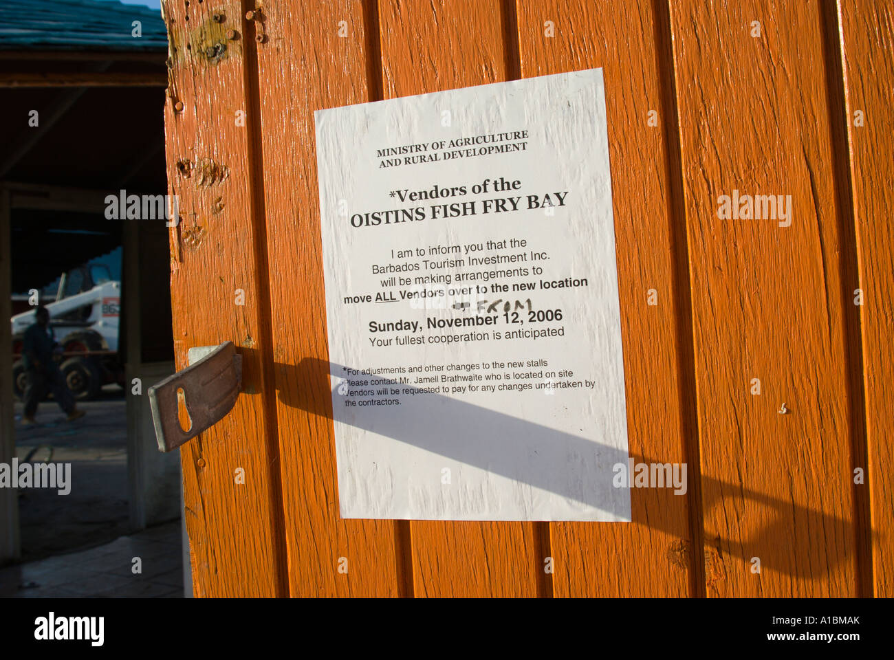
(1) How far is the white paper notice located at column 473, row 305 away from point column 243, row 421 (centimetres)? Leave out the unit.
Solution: 17.8
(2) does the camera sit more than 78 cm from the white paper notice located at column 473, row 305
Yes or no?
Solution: No
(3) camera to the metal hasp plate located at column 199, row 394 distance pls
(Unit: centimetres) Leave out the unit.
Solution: 51.1
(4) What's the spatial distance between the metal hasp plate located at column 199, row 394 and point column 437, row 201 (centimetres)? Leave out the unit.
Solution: 19.2
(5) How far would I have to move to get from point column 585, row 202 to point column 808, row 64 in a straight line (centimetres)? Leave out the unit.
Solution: 14.7
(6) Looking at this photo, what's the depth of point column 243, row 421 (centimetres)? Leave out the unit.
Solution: 55.6
